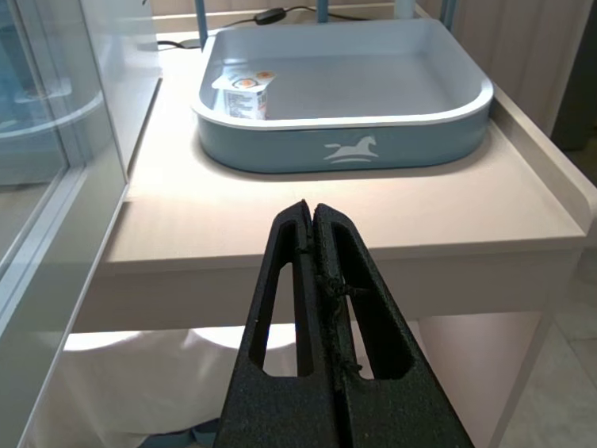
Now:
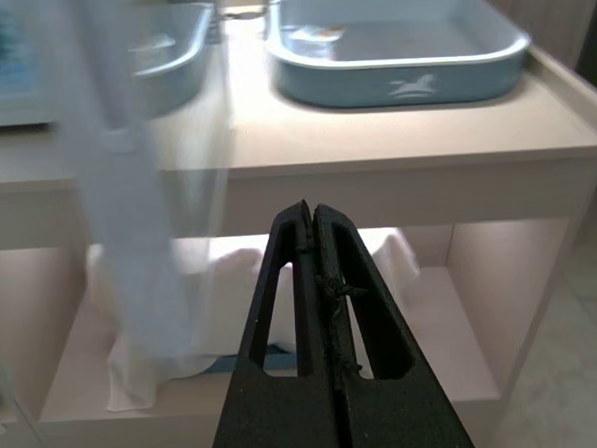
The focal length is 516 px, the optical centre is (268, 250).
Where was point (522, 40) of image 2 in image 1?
[487, 91]
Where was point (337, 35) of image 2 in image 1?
[263, 84]
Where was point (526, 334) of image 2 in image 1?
[495, 427]
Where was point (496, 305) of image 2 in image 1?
[466, 383]
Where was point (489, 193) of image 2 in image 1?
[441, 287]
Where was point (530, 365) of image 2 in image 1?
[513, 418]
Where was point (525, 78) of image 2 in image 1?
[492, 132]
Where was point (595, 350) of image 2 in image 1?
[585, 401]
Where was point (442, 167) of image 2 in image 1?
[379, 260]
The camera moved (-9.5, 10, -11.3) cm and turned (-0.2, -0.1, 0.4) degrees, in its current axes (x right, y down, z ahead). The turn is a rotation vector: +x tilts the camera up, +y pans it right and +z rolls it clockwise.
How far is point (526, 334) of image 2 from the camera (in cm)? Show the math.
In image 1: (495, 427)
Lens distortion: small
Corrected for the turn = (495, 427) rotated by (0.2, 0.1, -0.4) degrees = (497, 424)
Shift in y = 424 - 334 = 90 px
Pixels from centre = 424 - 250 = 174 px
Depth = (focal length * move down - pixels from centre * move ahead) / shift = (516 * 10 - 174 * (-11.3)) / 90 = (5160 - (-1966.2)) / 90 = 7126.2 / 90 = 79.2 cm
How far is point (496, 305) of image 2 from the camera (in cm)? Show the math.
In image 1: (466, 383)
Lens distortion: small
Corrected for the turn = (466, 383) rotated by (0.2, 0.1, -0.4) degrees = (468, 380)
Shift in y = 380 - 305 = 75 px
Pixels from centre = 380 - 250 = 130 px
Depth = (focal length * move down - pixels from centre * move ahead) / shift = (516 * 10 - 130 * (-11.3)) / 75 = (5160 - (-1469)) / 75 = 6629 / 75 = 88.4 cm
